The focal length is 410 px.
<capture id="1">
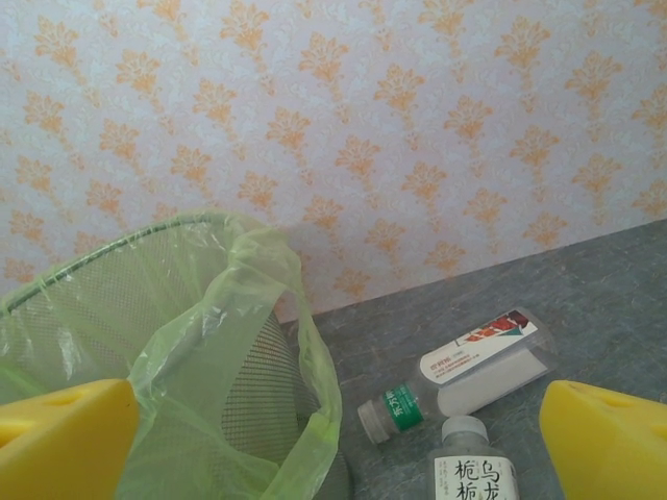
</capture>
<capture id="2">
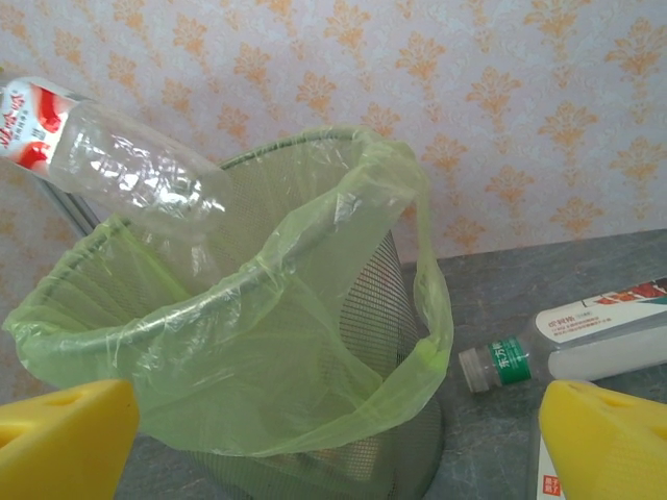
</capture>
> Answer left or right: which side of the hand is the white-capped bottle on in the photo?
Left.
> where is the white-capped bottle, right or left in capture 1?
Right.
